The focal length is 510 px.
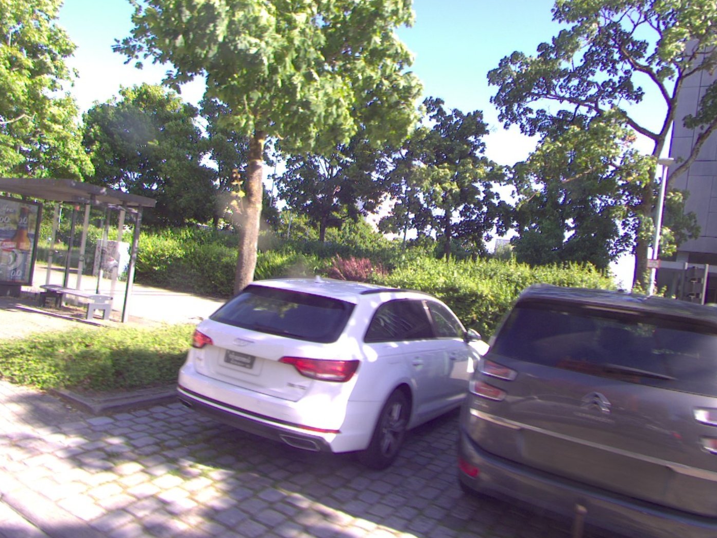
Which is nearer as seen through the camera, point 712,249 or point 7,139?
point 7,139

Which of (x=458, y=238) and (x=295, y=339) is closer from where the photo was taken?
(x=295, y=339)

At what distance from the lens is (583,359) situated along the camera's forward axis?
3130mm

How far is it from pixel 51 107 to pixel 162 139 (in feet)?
51.8

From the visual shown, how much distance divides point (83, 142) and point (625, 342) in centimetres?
3314

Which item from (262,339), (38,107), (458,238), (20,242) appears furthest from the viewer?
(458,238)

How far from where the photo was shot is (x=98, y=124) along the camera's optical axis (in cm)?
2894

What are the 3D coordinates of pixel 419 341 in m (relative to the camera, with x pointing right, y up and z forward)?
(0.56, -0.64, 4.67)

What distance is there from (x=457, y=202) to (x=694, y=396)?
16790 millimetres

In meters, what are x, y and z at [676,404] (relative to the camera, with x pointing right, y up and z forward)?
(1.66, -0.68, 2.64)

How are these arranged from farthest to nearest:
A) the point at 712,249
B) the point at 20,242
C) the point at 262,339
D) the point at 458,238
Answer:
1. the point at 712,249
2. the point at 458,238
3. the point at 20,242
4. the point at 262,339

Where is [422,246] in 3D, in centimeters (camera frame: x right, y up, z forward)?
(225, 78, 1793)

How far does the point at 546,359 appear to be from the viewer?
3.01 meters

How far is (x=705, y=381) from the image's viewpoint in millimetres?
2650

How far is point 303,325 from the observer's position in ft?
12.4

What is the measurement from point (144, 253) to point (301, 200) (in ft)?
22.2

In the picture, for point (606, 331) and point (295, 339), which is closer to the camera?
point (606, 331)

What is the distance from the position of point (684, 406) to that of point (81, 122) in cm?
3275

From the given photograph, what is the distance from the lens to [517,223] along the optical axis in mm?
21135

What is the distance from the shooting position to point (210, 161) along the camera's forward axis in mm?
26834

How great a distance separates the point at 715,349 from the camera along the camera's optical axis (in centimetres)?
275

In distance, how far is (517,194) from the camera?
578 inches

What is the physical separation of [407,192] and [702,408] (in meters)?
16.2
